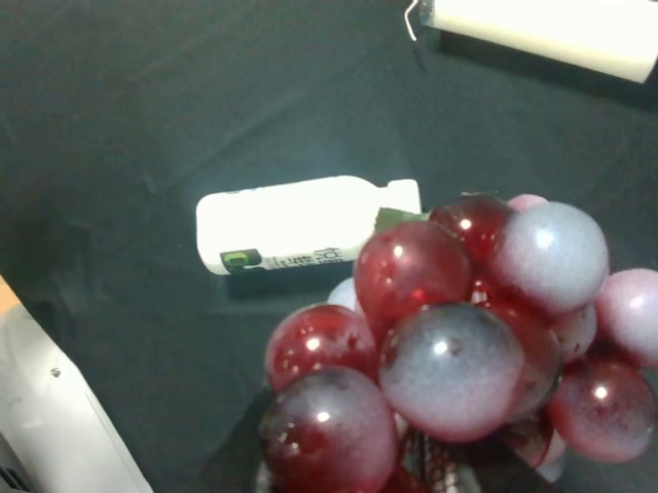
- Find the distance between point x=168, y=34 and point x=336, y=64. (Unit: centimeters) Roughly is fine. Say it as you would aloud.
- Thirteen centimetres
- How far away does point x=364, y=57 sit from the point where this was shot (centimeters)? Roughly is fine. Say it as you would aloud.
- Forty-six centimetres
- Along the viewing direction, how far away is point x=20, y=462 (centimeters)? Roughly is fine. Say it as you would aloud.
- Forty-five centimetres
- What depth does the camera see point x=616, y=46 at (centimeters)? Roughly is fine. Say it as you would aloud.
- Thirty-eight centimetres
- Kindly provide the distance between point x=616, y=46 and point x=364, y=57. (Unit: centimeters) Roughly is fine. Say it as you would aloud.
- Seventeen centimetres
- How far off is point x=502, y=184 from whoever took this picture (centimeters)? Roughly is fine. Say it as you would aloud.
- Forty-five centimetres
